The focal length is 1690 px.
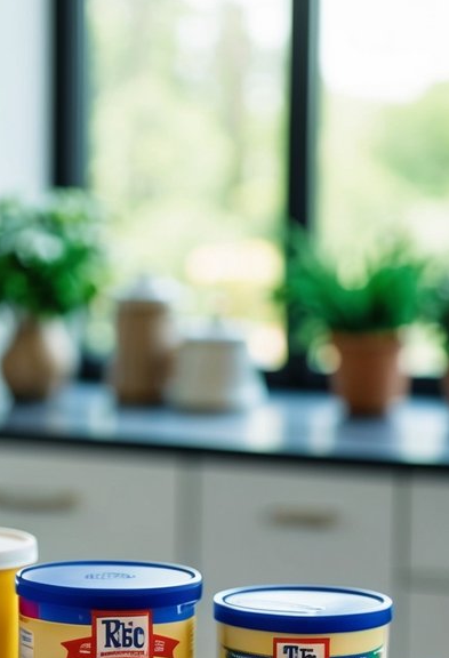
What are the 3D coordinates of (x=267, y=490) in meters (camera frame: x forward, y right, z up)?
(2.83, 0.07, -0.27)

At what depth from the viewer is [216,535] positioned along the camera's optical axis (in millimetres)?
2880

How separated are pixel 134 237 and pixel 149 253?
54 millimetres

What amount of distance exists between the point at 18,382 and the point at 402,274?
82 cm

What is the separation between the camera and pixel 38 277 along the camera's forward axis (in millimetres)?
3384

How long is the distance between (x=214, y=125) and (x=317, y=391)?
623mm

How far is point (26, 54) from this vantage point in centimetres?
375

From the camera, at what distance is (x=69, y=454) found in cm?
301

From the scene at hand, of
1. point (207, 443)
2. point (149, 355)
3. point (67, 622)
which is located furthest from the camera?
point (149, 355)

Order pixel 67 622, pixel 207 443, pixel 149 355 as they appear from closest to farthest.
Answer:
1. pixel 67 622
2. pixel 207 443
3. pixel 149 355

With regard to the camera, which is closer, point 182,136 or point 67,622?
point 67,622

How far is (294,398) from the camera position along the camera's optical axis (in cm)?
365

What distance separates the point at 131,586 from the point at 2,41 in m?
2.80

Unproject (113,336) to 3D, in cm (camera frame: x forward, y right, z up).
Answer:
(357, -23, -2)

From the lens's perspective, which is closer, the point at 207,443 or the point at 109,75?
the point at 207,443

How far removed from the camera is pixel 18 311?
3.46 metres

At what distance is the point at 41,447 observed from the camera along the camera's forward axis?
3.03 m

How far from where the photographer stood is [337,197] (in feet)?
11.9

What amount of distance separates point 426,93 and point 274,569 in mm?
1178

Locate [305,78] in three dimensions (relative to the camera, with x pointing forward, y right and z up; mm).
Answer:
(3618, 170, 524)

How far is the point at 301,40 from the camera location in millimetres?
3624

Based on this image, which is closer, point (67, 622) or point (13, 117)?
point (67, 622)

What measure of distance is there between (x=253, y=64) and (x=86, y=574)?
2761mm
